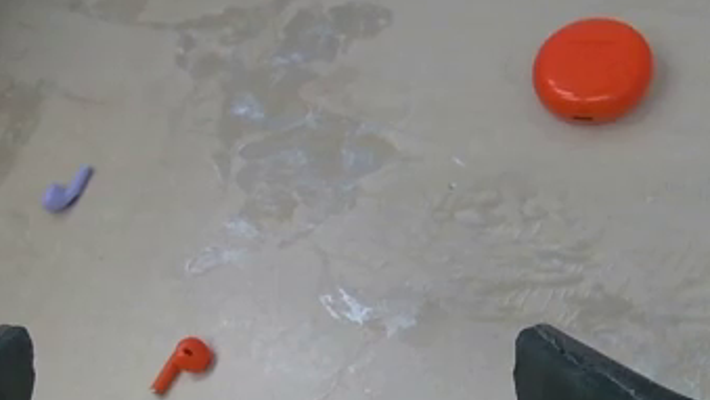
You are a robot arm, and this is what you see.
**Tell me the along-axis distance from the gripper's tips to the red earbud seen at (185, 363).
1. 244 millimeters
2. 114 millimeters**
2

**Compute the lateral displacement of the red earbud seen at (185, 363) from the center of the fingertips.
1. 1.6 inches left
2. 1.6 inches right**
1

